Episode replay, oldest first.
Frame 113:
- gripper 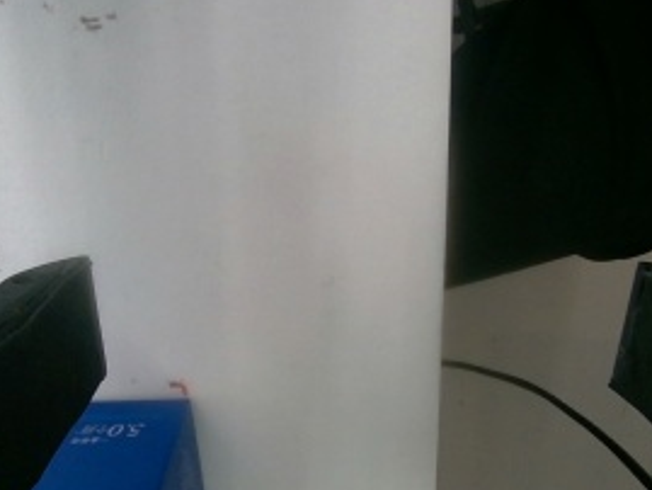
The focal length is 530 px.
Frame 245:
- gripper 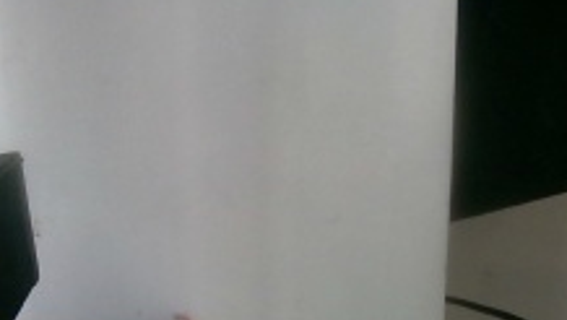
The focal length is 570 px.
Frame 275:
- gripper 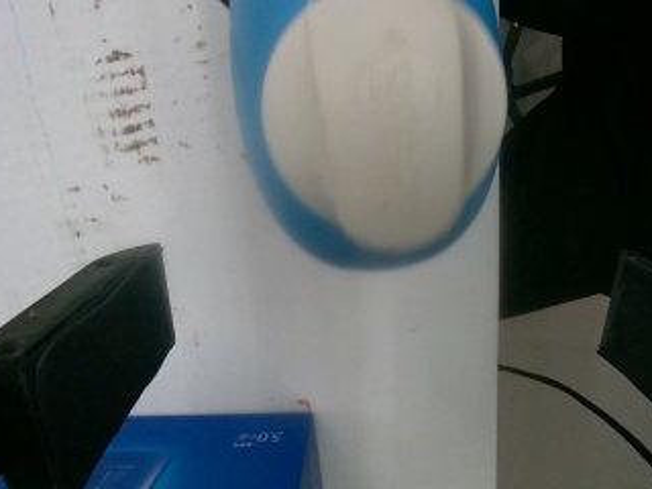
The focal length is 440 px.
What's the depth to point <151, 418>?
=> From the viewpoint of this photo, point <151, 418> is 350 mm away.
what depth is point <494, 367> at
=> Point <494, 367> lies at roughly 321 mm from the camera.
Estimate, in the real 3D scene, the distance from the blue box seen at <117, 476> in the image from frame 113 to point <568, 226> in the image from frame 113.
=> The actual distance between the blue box seen at <117, 476> in the image from frame 113 and point <568, 226> in the image from frame 113 is close to 333 mm.
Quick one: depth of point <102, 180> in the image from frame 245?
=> Point <102, 180> in the image from frame 245 has a depth from the camera of 293 mm.
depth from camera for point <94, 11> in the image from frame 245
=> The distance between the lens and point <94, 11> in the image from frame 245 is 270 mm.
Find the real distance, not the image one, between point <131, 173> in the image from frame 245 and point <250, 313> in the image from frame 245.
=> The distance separating point <131, 173> in the image from frame 245 and point <250, 313> in the image from frame 245 is roughly 103 mm.
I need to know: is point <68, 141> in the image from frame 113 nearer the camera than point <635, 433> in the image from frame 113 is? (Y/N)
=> Y.
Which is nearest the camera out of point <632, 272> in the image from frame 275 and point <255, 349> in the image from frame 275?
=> Of the two, point <632, 272> in the image from frame 275 and point <255, 349> in the image from frame 275, the one nearest the camera is point <632, 272> in the image from frame 275.
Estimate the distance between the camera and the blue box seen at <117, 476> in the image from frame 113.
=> The range from the camera to the blue box seen at <117, 476> in the image from frame 113 is 229 mm.
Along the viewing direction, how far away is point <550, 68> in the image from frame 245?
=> The camera sees point <550, 68> in the image from frame 245 at a depth of 391 mm.
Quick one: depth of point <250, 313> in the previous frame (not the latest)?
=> Along the camera's viewing axis, point <250, 313> in the previous frame (not the latest) is 316 mm out.
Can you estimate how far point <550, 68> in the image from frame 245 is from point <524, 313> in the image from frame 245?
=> The straight-line distance between point <524, 313> in the image from frame 245 and point <550, 68> in the image from frame 245 is 792 mm.
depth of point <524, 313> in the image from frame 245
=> The distance from the camera to point <524, 313> in the image from frame 245 is 1057 mm.
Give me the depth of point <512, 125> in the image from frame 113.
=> The distance between the lens and point <512, 125> in the image from frame 113 is 375 mm.
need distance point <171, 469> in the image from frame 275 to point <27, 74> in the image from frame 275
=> The estimated distance from point <27, 74> in the image from frame 275 to point <171, 469> in the image from frame 275 is 275 mm.
